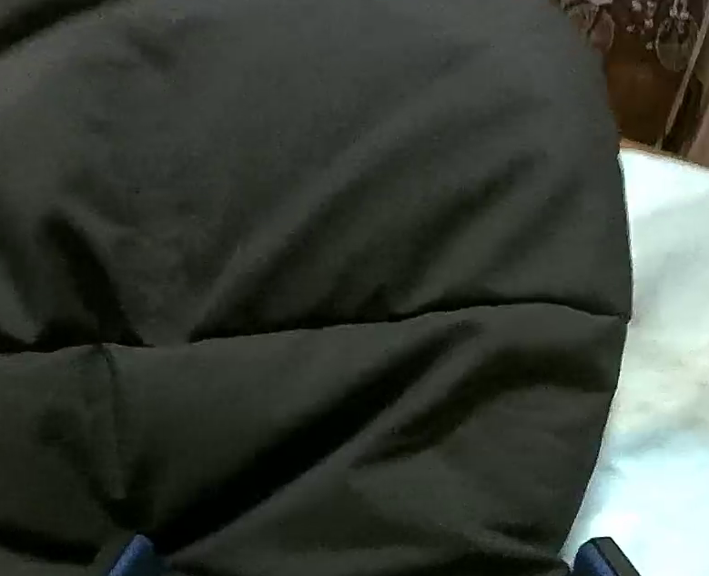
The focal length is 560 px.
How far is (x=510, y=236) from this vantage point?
0.341ft

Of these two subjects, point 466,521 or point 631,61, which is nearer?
point 466,521

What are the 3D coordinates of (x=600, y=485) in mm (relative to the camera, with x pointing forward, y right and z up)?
(116, 58, -45)

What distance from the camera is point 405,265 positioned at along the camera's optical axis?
0.339ft

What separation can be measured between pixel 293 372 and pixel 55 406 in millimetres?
48

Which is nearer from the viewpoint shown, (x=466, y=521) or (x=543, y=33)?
(x=466, y=521)

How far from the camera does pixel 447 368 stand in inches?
3.83

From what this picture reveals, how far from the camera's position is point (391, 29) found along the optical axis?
0.12 meters

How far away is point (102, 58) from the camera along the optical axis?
0.11m

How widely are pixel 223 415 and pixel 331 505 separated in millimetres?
25

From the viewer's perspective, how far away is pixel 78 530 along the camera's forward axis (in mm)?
95

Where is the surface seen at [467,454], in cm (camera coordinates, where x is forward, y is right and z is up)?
(9.6, 2.0, -3.0)

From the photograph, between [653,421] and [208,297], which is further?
[653,421]

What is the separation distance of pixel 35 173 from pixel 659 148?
93.0cm

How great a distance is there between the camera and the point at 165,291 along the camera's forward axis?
0.10m

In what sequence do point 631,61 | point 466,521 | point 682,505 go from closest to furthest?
point 466,521 < point 682,505 < point 631,61

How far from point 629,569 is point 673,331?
0.08m

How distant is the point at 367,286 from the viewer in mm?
103

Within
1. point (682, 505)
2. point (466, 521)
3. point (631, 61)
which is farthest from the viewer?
point (631, 61)

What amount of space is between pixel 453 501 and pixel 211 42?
0.11 meters

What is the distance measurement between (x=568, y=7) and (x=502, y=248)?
2.212 ft

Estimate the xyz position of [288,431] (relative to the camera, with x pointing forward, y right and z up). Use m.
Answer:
(0.094, -0.012, -0.025)

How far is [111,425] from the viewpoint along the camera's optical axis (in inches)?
3.83
